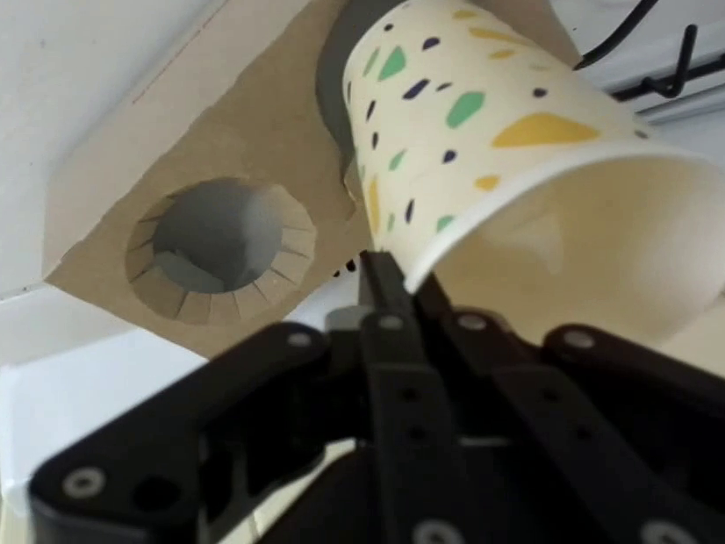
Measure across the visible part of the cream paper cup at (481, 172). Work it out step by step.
Actual size: about 13.3 cm
Endpoints: (342, 80), (696, 314)
Size in pixels = sqrt((696 - 342)^2 + (314 - 80)^2) = 424 px
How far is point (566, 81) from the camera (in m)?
0.165
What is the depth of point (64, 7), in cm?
27.7
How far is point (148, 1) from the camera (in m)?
0.283
